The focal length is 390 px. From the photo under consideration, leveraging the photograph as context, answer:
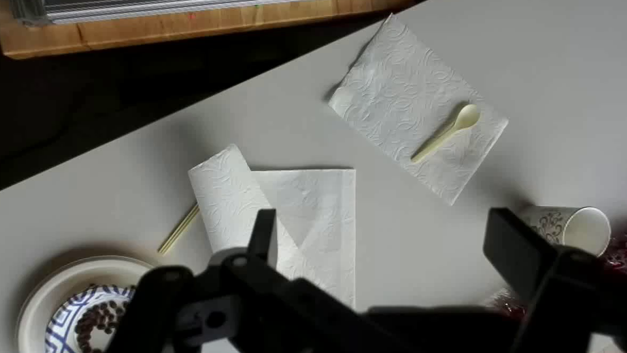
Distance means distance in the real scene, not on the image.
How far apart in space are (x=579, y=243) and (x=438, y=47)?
39.4 cm

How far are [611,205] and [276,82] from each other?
664 mm

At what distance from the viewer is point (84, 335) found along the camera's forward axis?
543 millimetres

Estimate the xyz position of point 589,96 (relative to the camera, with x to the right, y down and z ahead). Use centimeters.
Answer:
(49.5, -14.4, 70.9)

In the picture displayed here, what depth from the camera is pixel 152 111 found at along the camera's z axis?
4.336ft

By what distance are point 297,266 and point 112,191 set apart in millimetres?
287

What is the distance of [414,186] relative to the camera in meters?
0.647

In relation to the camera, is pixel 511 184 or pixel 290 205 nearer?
pixel 290 205

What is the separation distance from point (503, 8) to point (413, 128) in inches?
10.13

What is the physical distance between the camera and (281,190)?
595mm

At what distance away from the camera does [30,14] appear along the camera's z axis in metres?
0.498

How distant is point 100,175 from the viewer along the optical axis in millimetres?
540

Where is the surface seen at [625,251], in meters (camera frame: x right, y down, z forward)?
(0.584, 0.141, 0.738)

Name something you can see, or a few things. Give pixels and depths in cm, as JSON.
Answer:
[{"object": "spoon", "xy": [447, 133], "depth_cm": 64.8}, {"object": "cup", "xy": [572, 227], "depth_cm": 63.9}, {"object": "napkin", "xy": [409, 100], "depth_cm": 63.2}]

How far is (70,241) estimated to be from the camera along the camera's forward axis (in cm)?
53.7

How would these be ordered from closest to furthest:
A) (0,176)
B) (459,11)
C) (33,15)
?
(33,15), (459,11), (0,176)

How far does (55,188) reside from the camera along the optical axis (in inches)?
20.81

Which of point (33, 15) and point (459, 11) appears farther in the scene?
point (459, 11)
